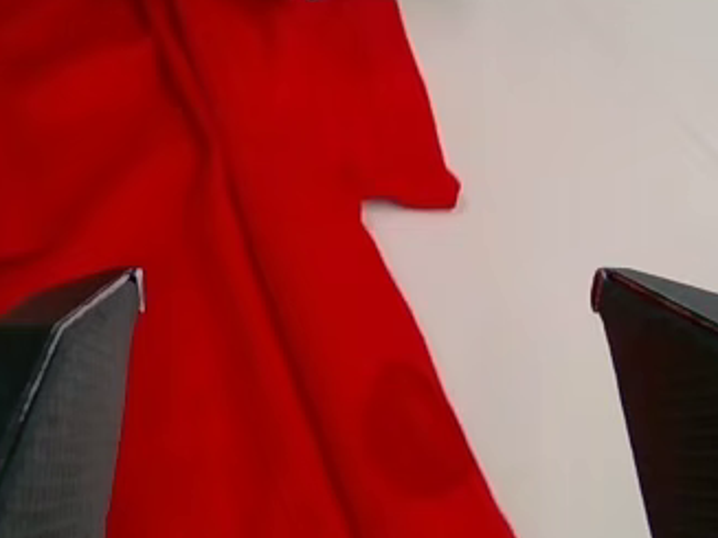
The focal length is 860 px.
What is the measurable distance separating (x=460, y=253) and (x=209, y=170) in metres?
0.090

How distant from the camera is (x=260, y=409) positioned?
240mm

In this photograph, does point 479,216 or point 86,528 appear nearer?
point 86,528

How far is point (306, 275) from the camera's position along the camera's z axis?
268mm

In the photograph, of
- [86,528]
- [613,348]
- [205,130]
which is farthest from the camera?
[205,130]

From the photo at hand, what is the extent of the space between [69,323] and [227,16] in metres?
0.270

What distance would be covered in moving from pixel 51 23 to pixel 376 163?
12.8cm

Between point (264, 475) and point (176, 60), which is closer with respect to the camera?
point (264, 475)

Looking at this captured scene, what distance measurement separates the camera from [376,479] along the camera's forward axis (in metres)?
0.236

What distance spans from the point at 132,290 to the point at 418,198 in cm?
21.4

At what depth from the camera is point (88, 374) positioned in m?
0.081

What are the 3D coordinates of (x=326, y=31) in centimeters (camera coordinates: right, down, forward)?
(-1.4, -9.6, 34.4)

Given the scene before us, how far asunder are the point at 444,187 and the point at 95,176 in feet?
0.405

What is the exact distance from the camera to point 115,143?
277 mm

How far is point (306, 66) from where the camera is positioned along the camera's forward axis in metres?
0.327

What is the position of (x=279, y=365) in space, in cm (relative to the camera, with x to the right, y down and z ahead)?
(-2.3, 2.8, 25.0)

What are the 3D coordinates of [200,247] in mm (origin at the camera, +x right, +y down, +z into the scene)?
(-49, -7, 263)

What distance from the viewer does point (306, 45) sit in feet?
1.099

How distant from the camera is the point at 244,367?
24.6 centimetres

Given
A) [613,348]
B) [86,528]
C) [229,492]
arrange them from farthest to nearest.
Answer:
[229,492] > [613,348] > [86,528]

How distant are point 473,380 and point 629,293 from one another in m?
0.174

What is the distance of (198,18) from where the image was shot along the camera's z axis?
0.317 m

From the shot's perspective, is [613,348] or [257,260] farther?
[257,260]
